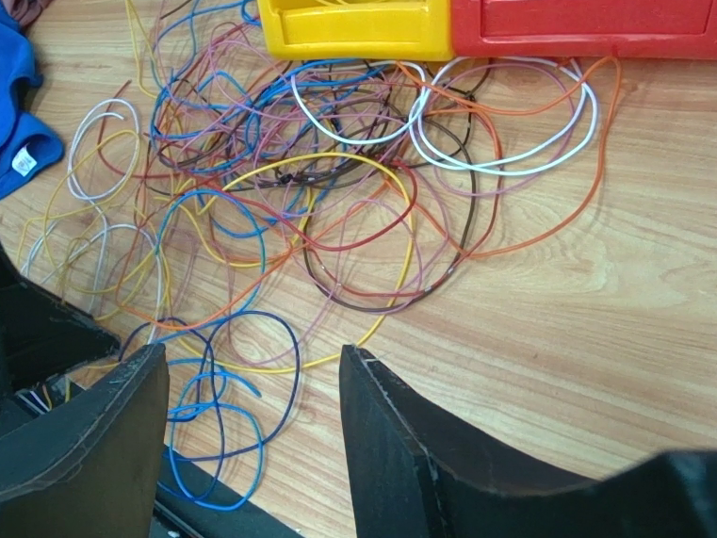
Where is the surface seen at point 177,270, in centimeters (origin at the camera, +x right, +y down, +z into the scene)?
(-12.4, 0.1, 40.2)

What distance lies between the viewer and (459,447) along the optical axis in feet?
0.284

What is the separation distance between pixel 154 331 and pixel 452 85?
0.239 metres

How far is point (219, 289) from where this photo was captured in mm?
380

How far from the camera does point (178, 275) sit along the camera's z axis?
1.307 feet

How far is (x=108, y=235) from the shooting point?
44.5 centimetres

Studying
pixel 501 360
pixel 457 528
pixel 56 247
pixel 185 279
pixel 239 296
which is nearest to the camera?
pixel 457 528

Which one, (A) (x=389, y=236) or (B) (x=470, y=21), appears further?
(A) (x=389, y=236)

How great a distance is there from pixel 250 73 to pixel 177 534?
1.017 ft

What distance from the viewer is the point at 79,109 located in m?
0.519

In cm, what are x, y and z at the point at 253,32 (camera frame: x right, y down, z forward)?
(-7.8, -17.3, 44.4)

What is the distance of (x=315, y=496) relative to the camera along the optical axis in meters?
0.308

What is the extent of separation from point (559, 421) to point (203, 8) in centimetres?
40.3

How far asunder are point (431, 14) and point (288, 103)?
0.385 ft

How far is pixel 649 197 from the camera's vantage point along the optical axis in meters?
0.292

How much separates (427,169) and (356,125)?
0.180ft

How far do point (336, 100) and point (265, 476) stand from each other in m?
0.225

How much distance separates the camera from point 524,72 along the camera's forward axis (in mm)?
338

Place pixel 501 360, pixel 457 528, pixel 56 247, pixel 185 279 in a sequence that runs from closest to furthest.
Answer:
1. pixel 457 528
2. pixel 501 360
3. pixel 185 279
4. pixel 56 247

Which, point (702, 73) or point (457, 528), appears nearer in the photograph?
point (457, 528)

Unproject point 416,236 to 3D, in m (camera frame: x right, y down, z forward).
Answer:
(0.029, -0.017, 0.333)

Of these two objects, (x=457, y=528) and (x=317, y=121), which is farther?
(x=317, y=121)

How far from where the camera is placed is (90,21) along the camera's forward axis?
0.558m
